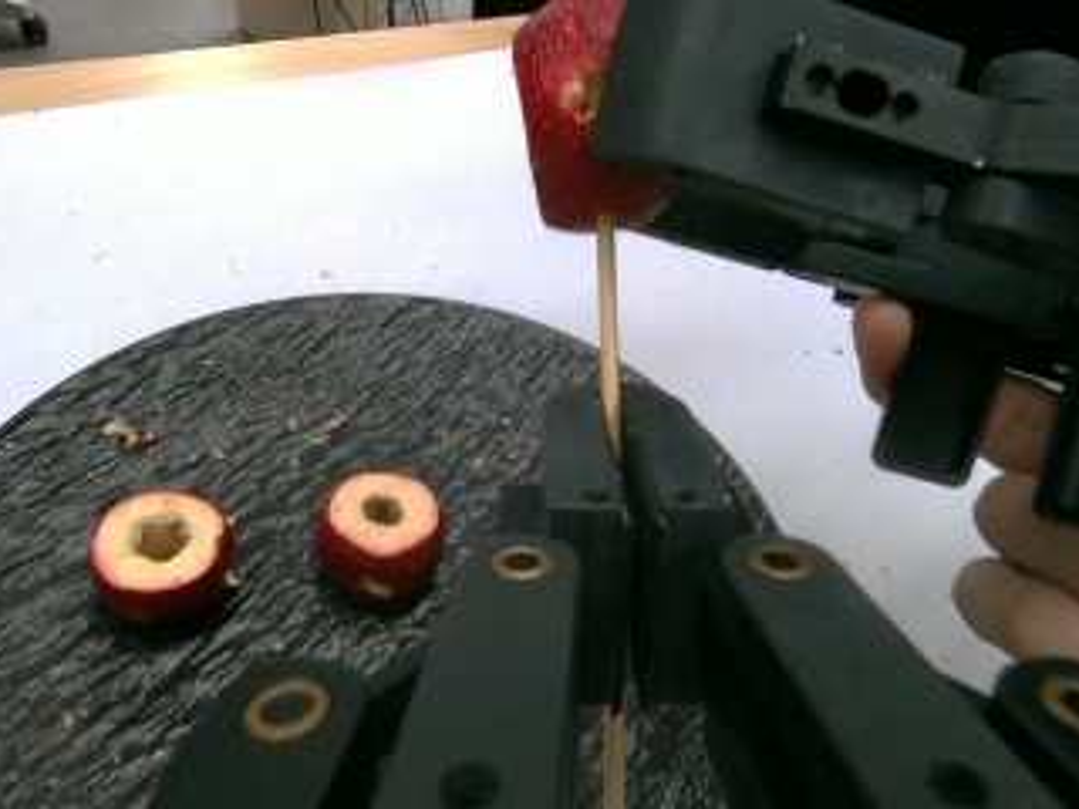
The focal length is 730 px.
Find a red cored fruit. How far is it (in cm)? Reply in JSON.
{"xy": [382, 514], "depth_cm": 18.1}
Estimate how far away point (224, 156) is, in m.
0.326
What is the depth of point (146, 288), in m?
0.257
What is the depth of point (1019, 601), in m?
0.126
